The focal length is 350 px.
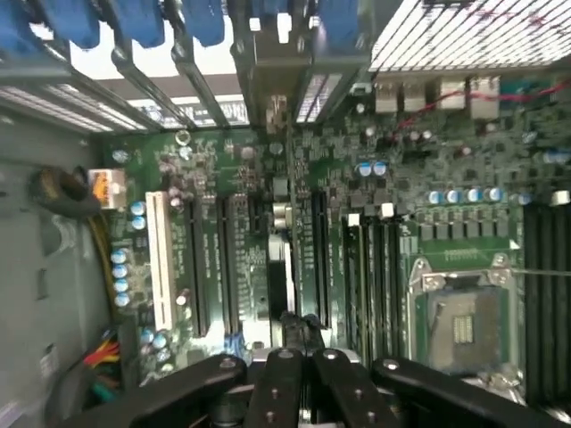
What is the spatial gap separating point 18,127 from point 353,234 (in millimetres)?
188

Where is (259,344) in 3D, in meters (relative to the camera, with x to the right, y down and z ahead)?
(-0.017, 0.084, 0.232)

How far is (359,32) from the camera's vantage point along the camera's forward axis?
0.117 metres

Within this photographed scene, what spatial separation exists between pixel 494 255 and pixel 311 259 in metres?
0.125

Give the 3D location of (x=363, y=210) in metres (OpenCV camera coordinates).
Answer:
(0.049, -0.004, 0.217)

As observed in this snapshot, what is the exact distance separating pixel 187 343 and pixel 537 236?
246mm

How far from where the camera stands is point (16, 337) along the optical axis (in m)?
0.151

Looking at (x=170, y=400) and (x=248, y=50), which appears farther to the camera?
(x=248, y=50)

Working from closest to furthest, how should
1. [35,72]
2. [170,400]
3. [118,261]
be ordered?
[170,400] < [35,72] < [118,261]

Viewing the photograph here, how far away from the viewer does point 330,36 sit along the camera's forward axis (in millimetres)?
114

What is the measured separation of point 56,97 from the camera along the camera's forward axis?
143 millimetres

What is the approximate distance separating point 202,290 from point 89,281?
6.7 cm

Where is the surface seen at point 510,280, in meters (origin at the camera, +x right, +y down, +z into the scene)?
(0.154, 0.043, 0.237)

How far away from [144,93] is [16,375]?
13.4 cm

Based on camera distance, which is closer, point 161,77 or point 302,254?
point 161,77

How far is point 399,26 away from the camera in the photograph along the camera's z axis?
5.52 inches

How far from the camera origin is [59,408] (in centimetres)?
16.5

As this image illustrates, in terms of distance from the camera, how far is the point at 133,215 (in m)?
0.223

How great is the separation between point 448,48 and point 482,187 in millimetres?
106

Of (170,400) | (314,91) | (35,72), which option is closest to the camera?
(170,400)

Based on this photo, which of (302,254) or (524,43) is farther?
(302,254)

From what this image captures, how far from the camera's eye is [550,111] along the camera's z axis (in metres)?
0.235

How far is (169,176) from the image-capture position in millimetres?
226
